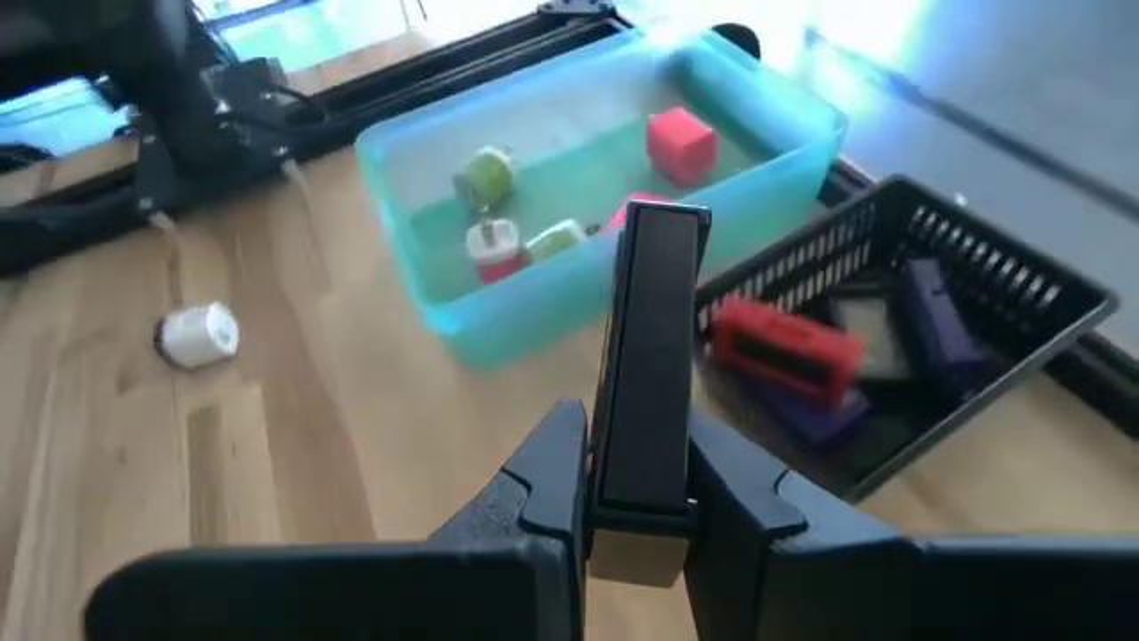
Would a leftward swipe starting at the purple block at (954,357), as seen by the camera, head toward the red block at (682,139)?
yes
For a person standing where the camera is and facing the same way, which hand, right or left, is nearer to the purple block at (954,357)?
right
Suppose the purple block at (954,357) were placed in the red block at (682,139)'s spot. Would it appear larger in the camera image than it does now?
no
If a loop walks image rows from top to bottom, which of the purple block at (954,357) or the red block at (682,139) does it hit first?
the red block
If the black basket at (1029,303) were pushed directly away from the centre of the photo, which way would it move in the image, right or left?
right
